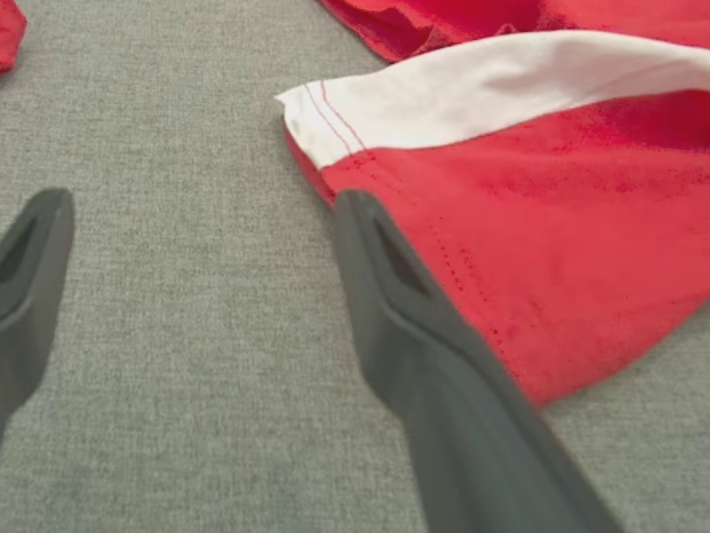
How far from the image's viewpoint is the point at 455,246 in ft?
0.596

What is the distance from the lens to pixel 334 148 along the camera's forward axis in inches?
7.72

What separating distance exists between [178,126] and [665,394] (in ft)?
0.512

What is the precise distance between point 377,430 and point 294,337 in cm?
3.0

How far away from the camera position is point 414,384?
8.3cm

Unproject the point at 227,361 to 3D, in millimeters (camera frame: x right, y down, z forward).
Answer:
(-32, 24, 168)

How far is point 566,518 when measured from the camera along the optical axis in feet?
0.222

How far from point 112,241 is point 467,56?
4.86 inches

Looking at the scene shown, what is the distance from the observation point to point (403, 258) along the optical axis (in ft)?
0.305

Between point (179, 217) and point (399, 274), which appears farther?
point (179, 217)

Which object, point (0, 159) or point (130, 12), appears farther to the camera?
point (130, 12)

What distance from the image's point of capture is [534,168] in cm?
20.8

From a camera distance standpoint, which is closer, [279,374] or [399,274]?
[399,274]

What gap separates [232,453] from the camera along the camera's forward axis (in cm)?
15.8

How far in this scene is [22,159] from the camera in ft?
0.610

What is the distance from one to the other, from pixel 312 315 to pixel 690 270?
0.099 metres

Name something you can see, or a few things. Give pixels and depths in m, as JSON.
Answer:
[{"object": "leg hem", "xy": [311, 120], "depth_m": 0.200}]

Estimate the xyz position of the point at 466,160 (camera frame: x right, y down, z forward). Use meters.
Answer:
(0.032, -0.032, 0.206)
